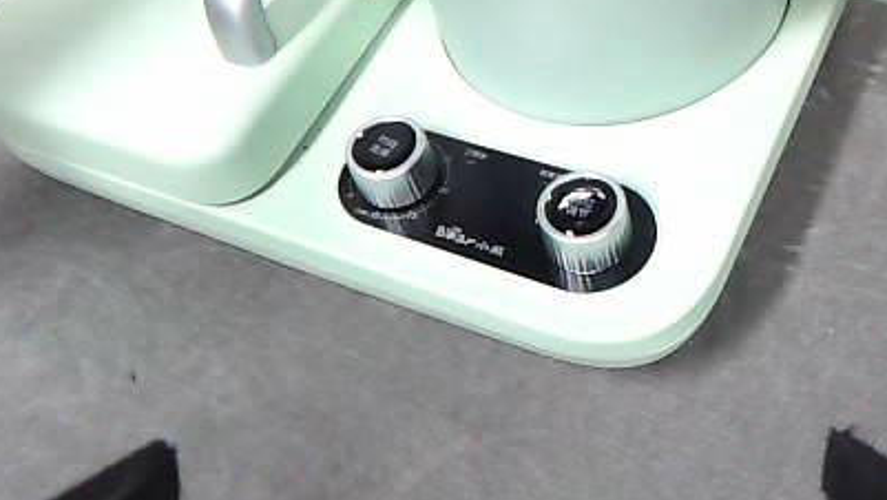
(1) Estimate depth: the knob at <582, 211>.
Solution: 36.0 cm
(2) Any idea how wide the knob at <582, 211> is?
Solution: 3.2 cm
